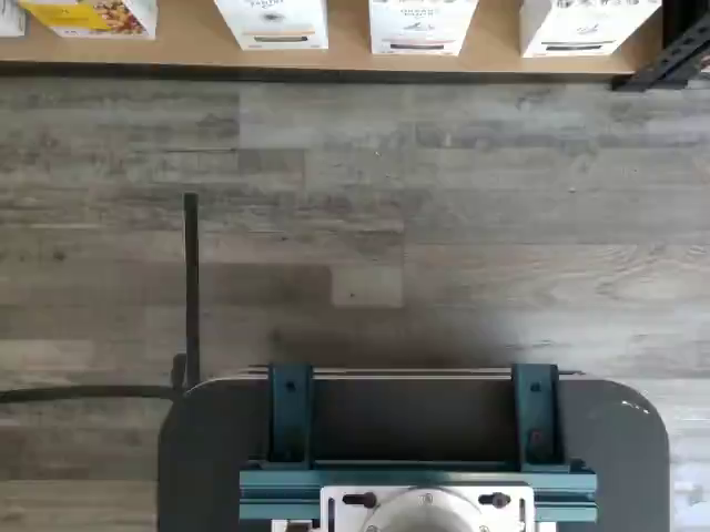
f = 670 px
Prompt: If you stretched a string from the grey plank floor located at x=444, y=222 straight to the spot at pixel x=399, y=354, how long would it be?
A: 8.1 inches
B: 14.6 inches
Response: A: 8.1 inches

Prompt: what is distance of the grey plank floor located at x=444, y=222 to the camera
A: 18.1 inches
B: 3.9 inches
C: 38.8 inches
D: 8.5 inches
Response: C: 38.8 inches

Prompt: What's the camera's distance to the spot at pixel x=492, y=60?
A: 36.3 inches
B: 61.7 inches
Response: A: 36.3 inches

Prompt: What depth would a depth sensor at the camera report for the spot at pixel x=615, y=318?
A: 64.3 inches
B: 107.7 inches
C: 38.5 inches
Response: C: 38.5 inches

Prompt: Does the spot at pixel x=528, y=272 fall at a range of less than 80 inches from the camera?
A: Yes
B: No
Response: A: Yes

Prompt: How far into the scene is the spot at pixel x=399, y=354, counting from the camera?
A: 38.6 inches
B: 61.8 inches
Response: A: 38.6 inches

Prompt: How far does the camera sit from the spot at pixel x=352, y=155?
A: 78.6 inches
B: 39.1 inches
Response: B: 39.1 inches

